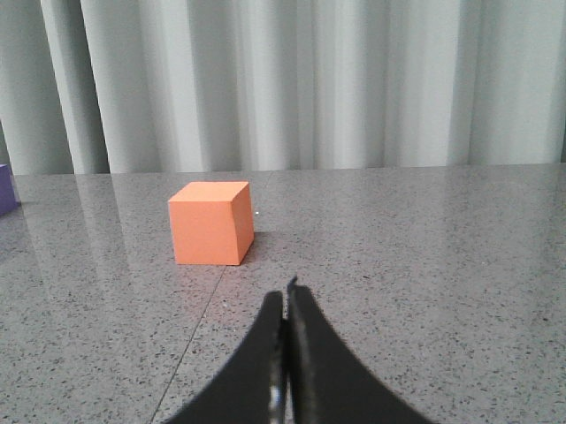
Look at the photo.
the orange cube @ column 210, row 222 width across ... 81 mm
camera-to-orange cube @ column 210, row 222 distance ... 383 mm
